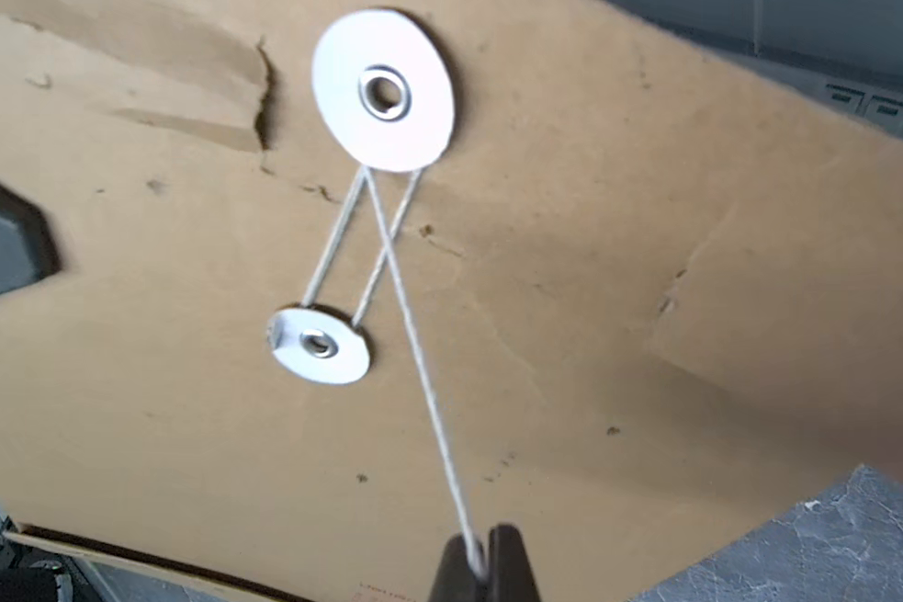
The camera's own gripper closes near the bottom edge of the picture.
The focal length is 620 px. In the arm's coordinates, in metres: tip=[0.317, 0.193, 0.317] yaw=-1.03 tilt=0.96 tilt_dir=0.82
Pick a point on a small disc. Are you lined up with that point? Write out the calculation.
Small disc: pixel (381, 86)
Where the gripper would land if it went straight down: (607, 574)
Offset right in the picture ~ -0.006 m
Offset up in the picture ~ 0.066 m
Picture right, in the arm's axes = (cos(yaw), sin(yaw)) = (cos(-1.03), sin(-1.03)) = (0.515, -0.857)
Picture up, in the arm's axes = (-sin(yaw), cos(yaw)) = (0.857, 0.515)
Move = offset right * picture right + offset up * picture up = -0.006 * (0.515, -0.857) + 0.066 * (0.857, 0.515) = (0.053, 0.039) m
Target = tip + move = (0.317, 0.193) + (0.053, 0.039) = (0.370, 0.232) m
Length of the move = sqrt(0.053**2 + 0.039**2) = 0.066 m
Lined up (within 0.02 m)? 0.066 >= 0.02, so no
